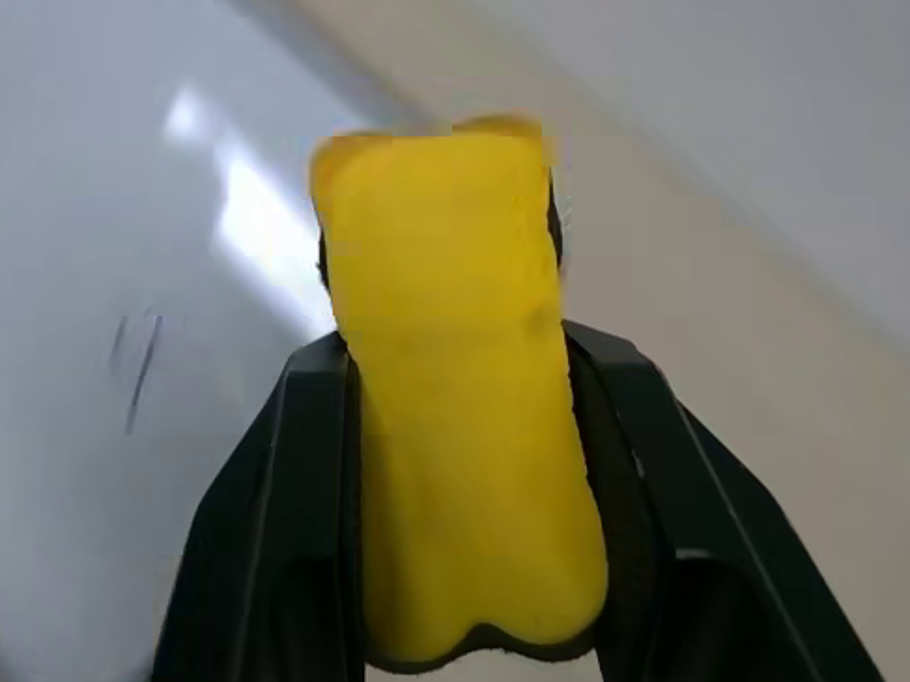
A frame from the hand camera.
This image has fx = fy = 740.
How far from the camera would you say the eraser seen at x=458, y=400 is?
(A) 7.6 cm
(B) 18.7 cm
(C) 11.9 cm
A
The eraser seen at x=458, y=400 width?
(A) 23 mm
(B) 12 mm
A
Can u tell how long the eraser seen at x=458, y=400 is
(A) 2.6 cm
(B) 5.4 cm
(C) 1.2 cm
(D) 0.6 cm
B
